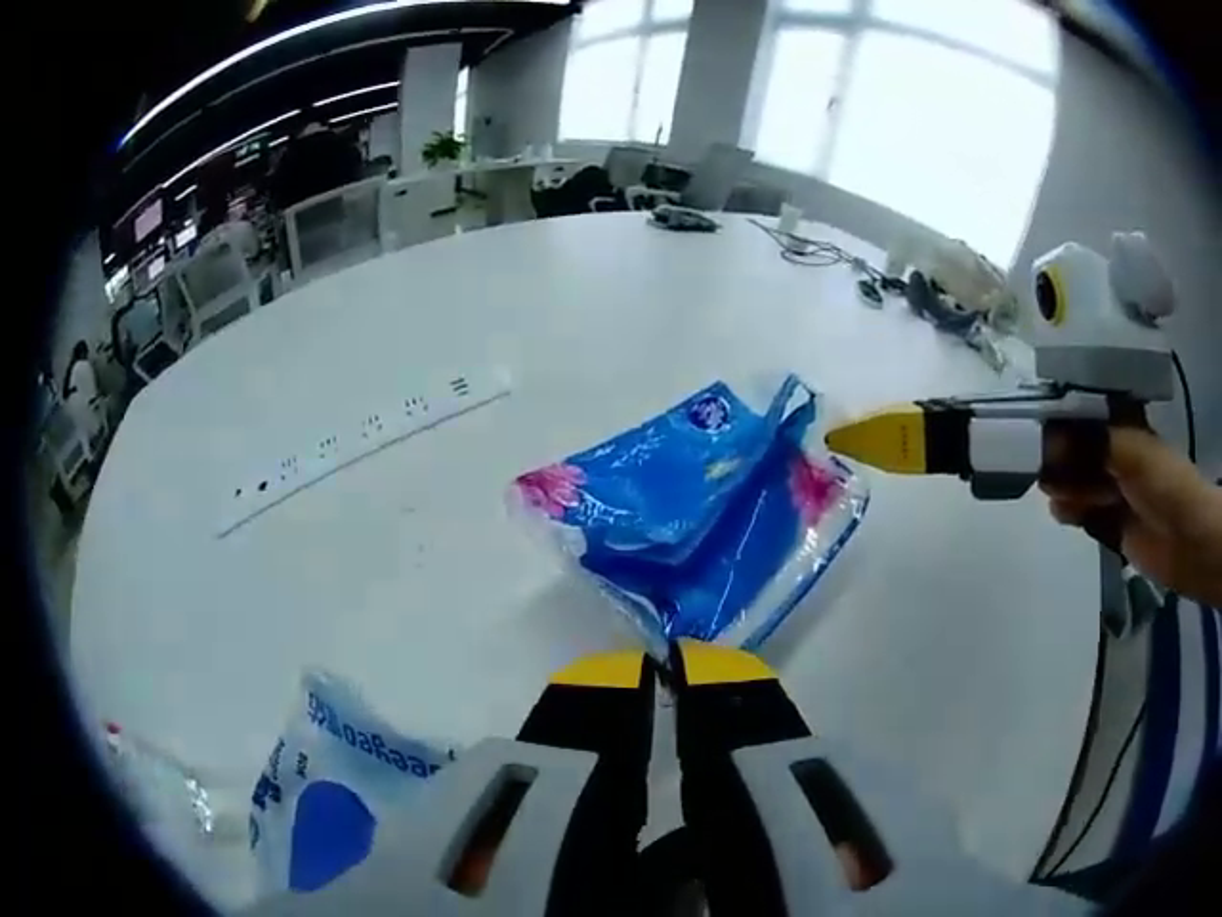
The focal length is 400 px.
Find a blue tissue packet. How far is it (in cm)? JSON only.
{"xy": [701, 516], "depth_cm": 13.9}
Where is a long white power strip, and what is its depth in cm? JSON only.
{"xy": [422, 405], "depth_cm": 29.1}
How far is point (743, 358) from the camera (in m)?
0.395
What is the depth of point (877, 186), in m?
1.445
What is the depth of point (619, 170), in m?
2.085
